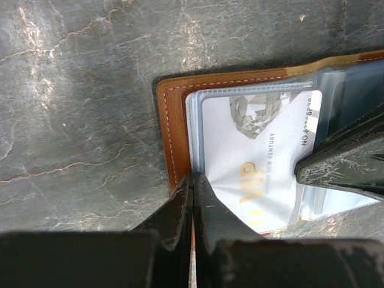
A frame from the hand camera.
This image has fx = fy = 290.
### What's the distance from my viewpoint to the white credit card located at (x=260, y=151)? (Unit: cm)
14.5

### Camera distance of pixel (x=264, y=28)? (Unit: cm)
13.0

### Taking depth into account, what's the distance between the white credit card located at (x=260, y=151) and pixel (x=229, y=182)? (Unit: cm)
2.3

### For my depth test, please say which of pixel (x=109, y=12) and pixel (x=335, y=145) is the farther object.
pixel (x=335, y=145)

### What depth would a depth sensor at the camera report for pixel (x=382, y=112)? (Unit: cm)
12.7

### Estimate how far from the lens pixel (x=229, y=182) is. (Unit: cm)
15.2

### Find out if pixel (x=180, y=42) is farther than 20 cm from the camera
no

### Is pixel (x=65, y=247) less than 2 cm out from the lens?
no

